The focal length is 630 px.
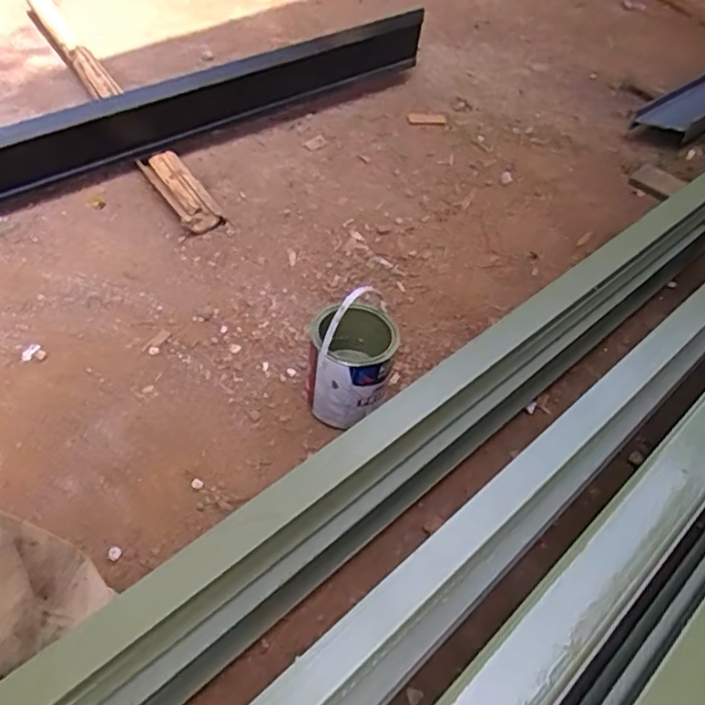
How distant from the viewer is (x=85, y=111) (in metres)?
1.927

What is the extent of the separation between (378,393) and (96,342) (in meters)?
0.618

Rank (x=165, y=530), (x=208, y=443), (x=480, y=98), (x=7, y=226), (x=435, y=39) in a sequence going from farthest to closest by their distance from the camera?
(x=435, y=39), (x=480, y=98), (x=7, y=226), (x=208, y=443), (x=165, y=530)

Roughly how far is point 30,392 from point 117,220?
56.2cm

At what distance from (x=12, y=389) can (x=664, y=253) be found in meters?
1.443

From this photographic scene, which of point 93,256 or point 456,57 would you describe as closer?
point 93,256

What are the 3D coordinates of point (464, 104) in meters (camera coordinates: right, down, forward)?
(0.390, -0.869, 2.188)

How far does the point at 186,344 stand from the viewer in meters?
1.361

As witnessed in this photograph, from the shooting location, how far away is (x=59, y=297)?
139.8 centimetres

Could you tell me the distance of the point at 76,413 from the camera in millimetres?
1236

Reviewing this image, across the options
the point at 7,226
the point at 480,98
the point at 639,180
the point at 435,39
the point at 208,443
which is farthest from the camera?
the point at 435,39

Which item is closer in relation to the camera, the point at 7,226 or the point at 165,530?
the point at 165,530

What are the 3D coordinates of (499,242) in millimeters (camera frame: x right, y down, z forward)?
(402, -300, 1710)

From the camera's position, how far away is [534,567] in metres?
1.141

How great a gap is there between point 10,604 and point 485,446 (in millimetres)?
881

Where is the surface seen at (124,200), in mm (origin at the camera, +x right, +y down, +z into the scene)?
(-609, -405, 1669)

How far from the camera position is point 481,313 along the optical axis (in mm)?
1495

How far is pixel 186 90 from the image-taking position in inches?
85.86

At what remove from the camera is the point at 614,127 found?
7.622 feet

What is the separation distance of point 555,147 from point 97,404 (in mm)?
1761

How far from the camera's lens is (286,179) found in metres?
1.755

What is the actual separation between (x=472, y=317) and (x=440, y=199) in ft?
1.646

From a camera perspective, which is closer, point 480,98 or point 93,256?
point 93,256
